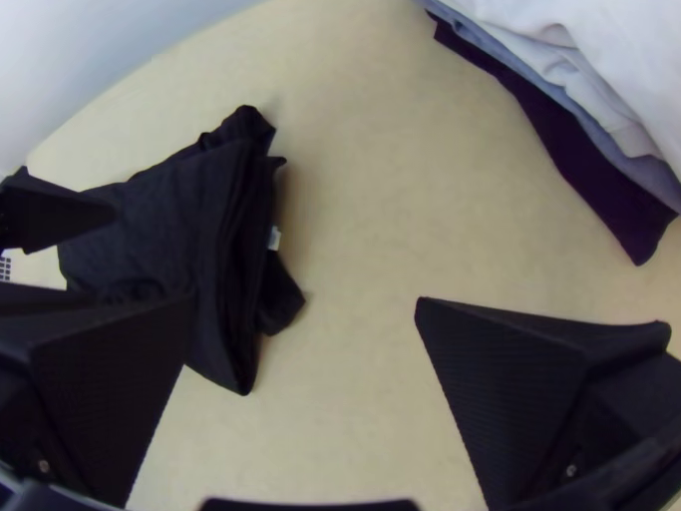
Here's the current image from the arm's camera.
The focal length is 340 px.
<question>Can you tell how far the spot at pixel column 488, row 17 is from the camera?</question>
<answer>Around 0.157 metres</answer>
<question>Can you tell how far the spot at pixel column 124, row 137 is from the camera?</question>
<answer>Around 0.373 metres</answer>
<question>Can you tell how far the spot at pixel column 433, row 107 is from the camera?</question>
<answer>Around 0.234 metres</answer>
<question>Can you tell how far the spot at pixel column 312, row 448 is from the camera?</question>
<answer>Around 0.239 metres</answer>
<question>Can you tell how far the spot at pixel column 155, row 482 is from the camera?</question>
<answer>Around 0.293 metres</answer>
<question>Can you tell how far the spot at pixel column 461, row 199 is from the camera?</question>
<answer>Around 0.222 metres</answer>
